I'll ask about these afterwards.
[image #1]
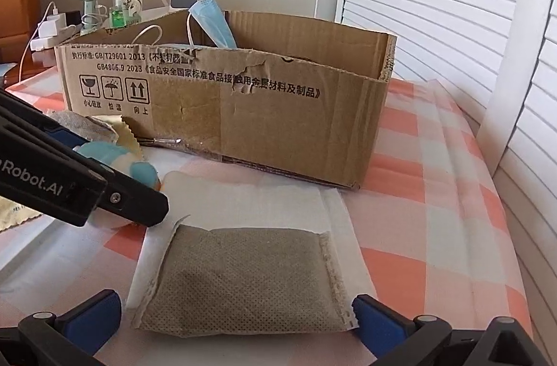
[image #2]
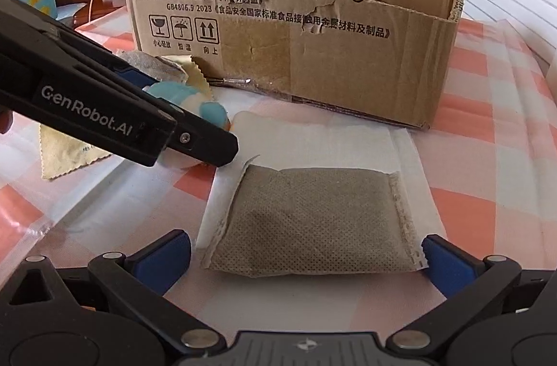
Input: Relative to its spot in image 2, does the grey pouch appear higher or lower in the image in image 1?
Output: lower
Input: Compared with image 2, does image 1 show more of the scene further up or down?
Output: up
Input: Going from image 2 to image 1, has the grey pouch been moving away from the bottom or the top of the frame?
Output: the top
